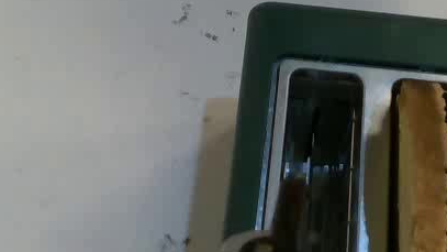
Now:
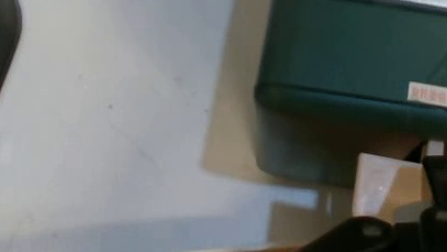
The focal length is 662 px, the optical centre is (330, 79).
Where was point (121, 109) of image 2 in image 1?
out of view
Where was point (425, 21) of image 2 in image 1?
out of view
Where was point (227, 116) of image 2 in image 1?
out of view
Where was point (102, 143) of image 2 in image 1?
out of view
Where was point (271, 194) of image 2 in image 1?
out of view
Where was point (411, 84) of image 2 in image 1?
out of view
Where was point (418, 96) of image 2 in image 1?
out of view
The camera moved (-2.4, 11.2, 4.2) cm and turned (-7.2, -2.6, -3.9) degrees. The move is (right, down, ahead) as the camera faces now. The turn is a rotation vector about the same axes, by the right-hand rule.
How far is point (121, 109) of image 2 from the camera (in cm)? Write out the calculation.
Same point in image 1: out of view, so can't triangulate
Estimated depth ≈ 36.5 cm
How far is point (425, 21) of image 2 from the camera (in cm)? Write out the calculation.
Same point in image 1: out of view, so can't triangulate
Estimated depth ≈ 22.2 cm
